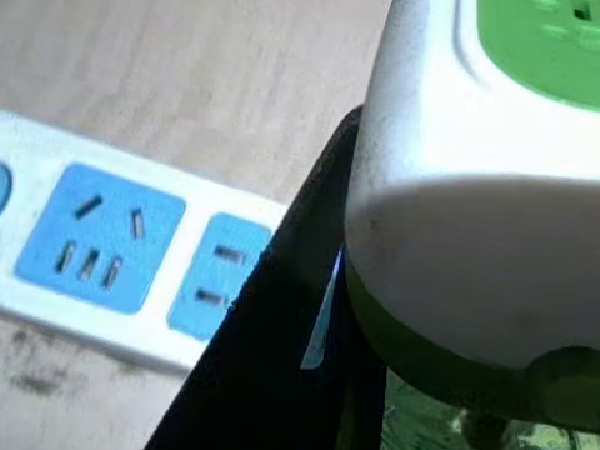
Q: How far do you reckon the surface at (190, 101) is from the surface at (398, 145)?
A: 23.3 cm
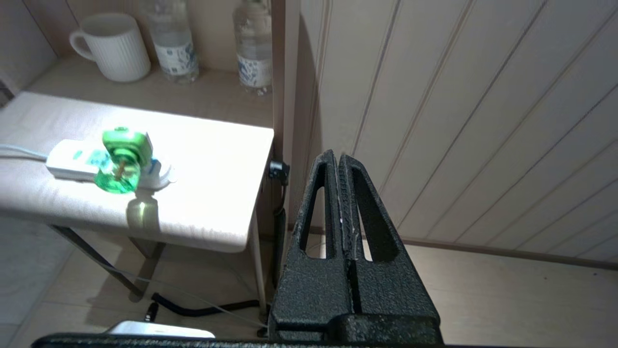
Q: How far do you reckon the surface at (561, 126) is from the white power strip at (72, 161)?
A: 87.3 cm
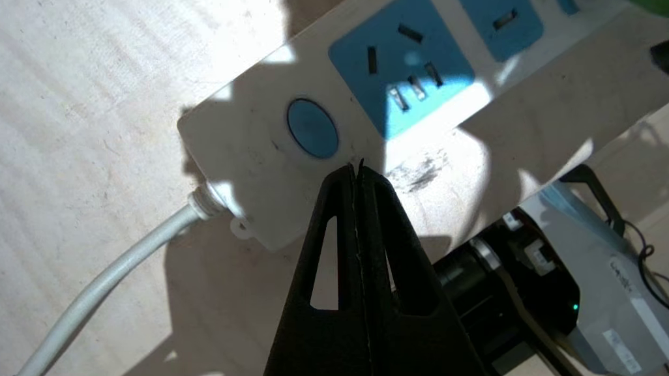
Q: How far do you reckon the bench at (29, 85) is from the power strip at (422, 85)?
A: 15.1 cm
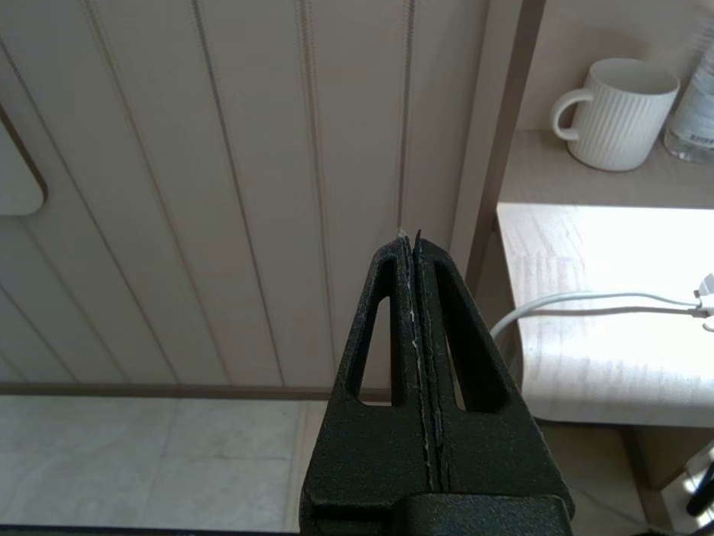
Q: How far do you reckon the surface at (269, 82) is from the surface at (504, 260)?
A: 34.8 cm
